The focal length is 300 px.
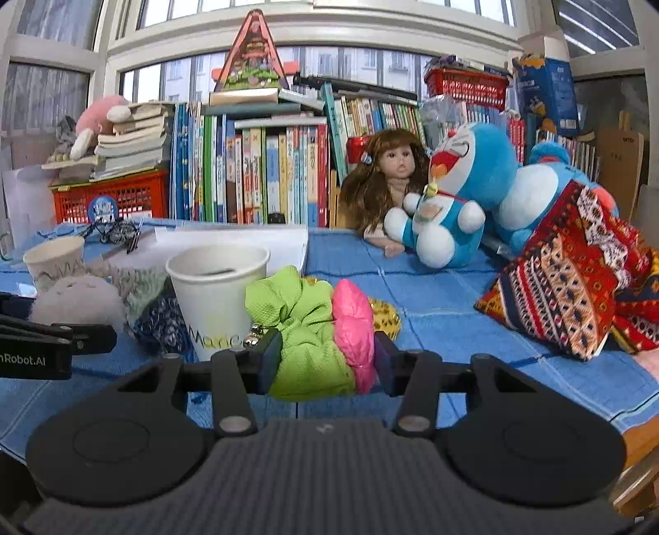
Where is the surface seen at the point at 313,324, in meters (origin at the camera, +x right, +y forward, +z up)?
(-0.006, 0.147, -0.030)

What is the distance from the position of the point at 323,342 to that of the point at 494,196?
1.174 feet

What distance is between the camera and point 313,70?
0.79m

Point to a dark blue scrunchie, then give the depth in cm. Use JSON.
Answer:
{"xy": [161, 321], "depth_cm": 23.0}

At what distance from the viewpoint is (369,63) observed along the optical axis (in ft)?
2.57

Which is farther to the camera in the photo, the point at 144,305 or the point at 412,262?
the point at 412,262

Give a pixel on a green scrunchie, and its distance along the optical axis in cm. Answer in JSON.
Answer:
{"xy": [305, 329], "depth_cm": 14.1}

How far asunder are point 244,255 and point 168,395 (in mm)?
172

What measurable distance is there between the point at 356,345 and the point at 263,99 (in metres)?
0.63

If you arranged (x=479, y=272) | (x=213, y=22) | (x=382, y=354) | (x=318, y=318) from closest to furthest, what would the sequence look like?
(x=382, y=354) < (x=318, y=318) < (x=479, y=272) < (x=213, y=22)

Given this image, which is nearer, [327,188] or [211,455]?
[211,455]

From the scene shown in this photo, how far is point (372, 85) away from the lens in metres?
0.63

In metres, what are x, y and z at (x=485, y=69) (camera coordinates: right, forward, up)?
(0.395, 0.575, 0.474)

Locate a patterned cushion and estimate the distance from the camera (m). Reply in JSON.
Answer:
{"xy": [569, 280], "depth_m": 0.227}

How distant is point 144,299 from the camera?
9.83 inches

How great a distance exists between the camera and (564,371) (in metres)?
0.20

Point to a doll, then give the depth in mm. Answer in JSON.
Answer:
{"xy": [391, 181], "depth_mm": 539}

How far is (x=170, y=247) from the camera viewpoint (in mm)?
471

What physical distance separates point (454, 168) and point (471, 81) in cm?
40.0

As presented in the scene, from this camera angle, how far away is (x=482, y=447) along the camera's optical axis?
0.04 metres

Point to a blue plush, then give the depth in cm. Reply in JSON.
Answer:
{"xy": [463, 194], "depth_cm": 38.6}

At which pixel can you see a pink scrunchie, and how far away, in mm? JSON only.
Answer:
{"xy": [354, 325], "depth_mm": 135}

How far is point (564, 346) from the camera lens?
0.674ft
